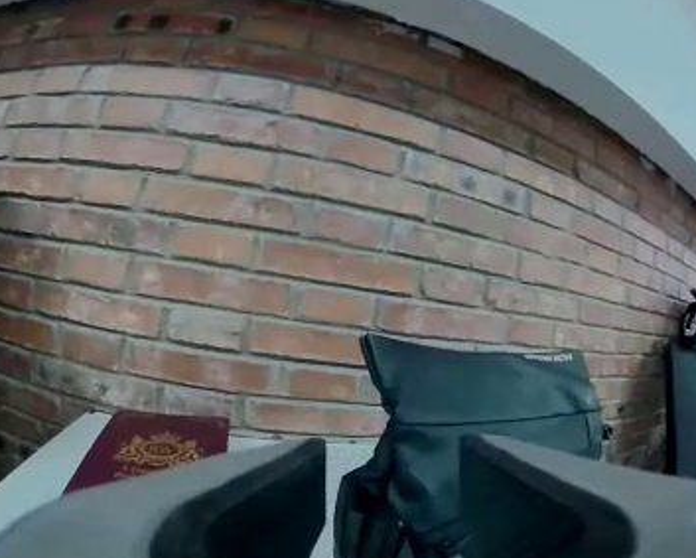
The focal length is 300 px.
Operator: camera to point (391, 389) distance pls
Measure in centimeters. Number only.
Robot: 17.0
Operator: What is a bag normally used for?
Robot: A bag is normally used for carrying and storing things.
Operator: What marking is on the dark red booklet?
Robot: It has a gold crest printed on its cover.
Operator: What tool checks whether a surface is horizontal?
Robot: A spirit level
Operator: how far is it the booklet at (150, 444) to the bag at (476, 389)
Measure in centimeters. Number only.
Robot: 35.8
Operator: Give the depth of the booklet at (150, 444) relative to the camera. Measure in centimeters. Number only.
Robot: 29.3
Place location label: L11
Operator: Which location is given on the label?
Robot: L11
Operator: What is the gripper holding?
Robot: The gripper doesn't appear to be holding anything, as its jaws are open.
